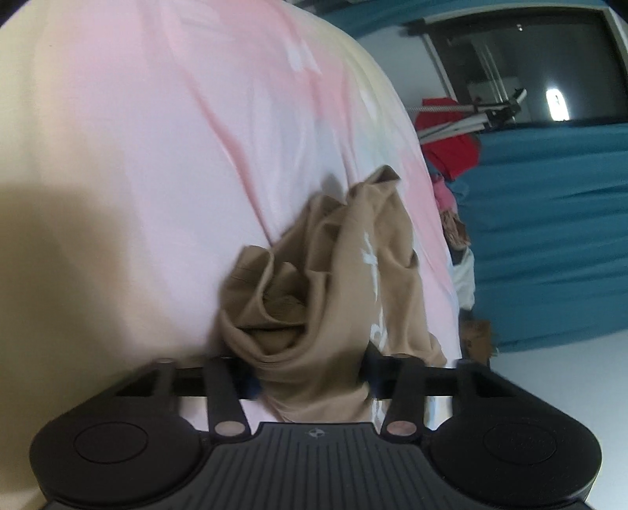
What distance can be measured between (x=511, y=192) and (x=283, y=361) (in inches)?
72.28

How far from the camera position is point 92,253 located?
0.09 metres

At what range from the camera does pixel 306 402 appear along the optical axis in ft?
0.39

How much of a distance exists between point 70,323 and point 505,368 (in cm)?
234.6

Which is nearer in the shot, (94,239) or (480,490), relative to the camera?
(480,490)

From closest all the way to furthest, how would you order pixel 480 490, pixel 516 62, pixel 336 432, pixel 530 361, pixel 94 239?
1. pixel 480 490
2. pixel 336 432
3. pixel 94 239
4. pixel 516 62
5. pixel 530 361

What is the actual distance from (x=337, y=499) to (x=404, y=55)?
180.2cm

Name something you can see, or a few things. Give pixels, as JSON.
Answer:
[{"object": "bedspread", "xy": [118, 157]}, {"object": "tan shirt", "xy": [314, 283]}]

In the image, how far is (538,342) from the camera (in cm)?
171.8

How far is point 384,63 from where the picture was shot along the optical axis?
129.7 cm

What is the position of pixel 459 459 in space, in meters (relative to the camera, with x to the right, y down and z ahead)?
(0.029, 0.038, 0.046)

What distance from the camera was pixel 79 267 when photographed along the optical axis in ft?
0.28

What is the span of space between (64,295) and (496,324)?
2.47 meters

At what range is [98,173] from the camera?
9.5 centimetres

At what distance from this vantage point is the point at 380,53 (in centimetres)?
126.8

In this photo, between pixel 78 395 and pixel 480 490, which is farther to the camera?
pixel 78 395

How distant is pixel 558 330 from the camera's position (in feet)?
5.70

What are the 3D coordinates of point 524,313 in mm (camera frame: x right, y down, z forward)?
(1605, 294, 1838)
